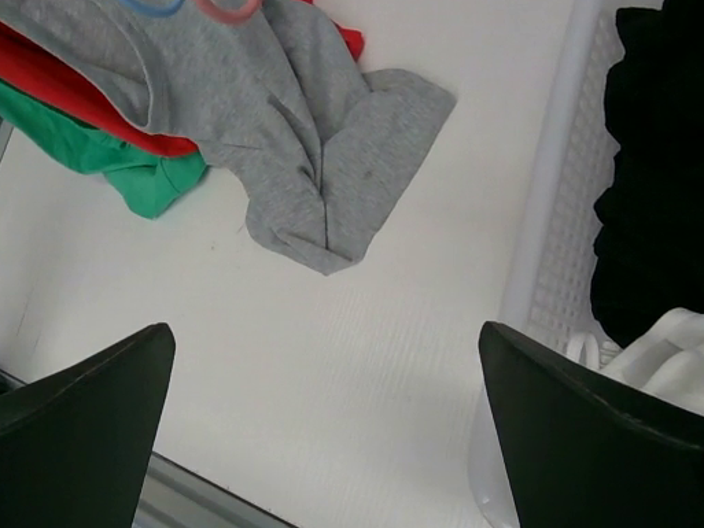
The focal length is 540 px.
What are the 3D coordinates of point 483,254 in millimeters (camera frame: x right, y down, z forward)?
(99, -7, 408)

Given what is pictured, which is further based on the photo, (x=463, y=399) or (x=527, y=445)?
(x=463, y=399)

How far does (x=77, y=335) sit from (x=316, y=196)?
0.32 m

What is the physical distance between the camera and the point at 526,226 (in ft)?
0.97

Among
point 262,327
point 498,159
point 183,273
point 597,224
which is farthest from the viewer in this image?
point 183,273

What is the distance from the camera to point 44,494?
8.2cm

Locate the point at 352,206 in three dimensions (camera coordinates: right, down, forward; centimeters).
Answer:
(0.0, -5.0, 46.4)

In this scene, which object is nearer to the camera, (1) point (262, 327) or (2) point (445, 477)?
(2) point (445, 477)

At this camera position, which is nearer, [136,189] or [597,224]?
[597,224]

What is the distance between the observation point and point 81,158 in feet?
1.86

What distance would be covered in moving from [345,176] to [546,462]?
1.267ft

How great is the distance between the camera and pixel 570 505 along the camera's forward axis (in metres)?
0.10

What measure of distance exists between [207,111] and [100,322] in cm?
26.2

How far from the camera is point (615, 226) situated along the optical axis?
32.8 centimetres

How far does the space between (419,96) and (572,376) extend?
39.5 centimetres

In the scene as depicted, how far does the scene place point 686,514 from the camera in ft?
0.21

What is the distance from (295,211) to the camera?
468 mm

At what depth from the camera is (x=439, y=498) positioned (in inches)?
14.93

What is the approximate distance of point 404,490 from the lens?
390 mm

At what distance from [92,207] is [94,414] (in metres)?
0.58

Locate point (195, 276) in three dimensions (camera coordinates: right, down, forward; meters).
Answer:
(-0.155, 0.012, 0.523)

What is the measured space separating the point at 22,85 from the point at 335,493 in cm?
40.4

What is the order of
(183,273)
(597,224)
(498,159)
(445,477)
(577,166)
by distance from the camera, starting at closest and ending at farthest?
(577,166), (597,224), (445,477), (498,159), (183,273)
